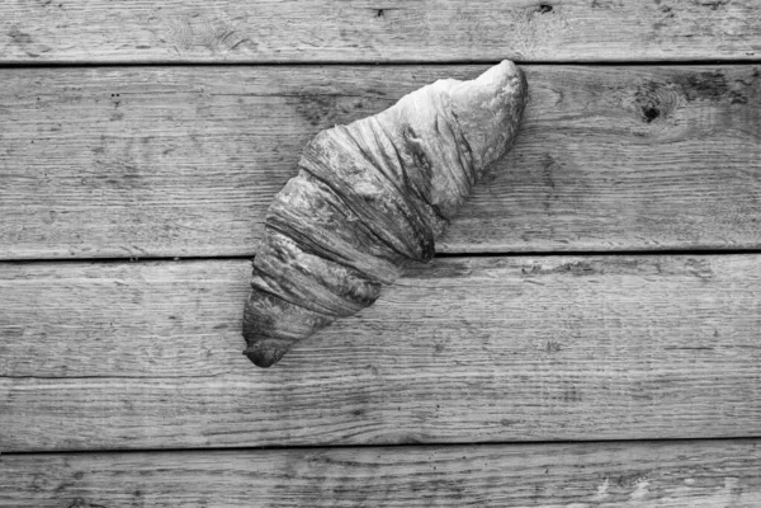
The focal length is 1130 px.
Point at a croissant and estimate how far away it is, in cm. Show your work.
Position in the image: (373, 205)
Edges: (244, 334), (513, 65)
Size in pixels = √((513 - 244)² + (334 - 65)²) = 380 px
Real size ≈ 15.5 cm
Distance = focal length × real size / size in pixels = 1130 × 15.5 / 380 = 46.1 cm
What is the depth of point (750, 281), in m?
0.506
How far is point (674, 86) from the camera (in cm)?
49.7
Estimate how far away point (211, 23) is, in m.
0.491
